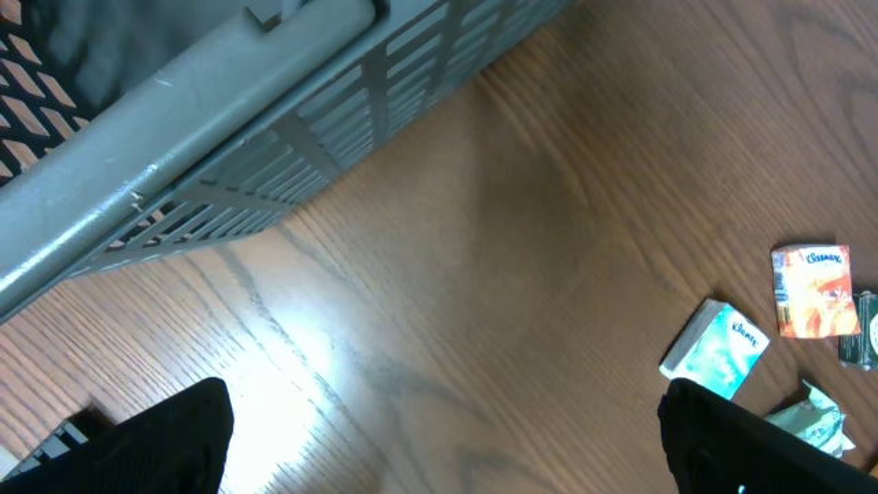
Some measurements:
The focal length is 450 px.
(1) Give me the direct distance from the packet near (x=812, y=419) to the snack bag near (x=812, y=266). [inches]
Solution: Roughly 4.8 inches in a straight line.
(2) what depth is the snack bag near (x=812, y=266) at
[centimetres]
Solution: Around 35.3 centimetres.
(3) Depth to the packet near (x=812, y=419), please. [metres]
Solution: The packet near (x=812, y=419) sits about 0.356 metres away.
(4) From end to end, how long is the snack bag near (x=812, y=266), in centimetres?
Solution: It's about 7.4 centimetres long.
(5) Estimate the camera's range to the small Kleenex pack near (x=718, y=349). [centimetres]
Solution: Depth: 34.6 centimetres.
